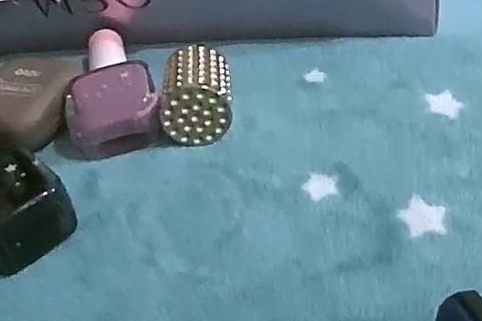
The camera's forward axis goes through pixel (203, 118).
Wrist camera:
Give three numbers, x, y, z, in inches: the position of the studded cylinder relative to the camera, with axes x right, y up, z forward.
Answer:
(-0.1, 0.9, 7.6)
